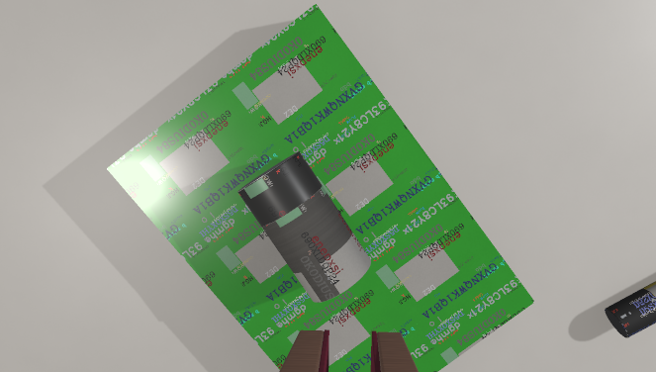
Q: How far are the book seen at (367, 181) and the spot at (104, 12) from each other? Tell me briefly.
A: roughly 0.160 m
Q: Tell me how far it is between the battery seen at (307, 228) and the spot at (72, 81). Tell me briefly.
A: Close to 0.152 m.
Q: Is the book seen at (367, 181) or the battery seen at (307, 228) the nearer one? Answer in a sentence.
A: The battery is in front.
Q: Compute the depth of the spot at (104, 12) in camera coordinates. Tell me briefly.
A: Roughly 0.239 m.
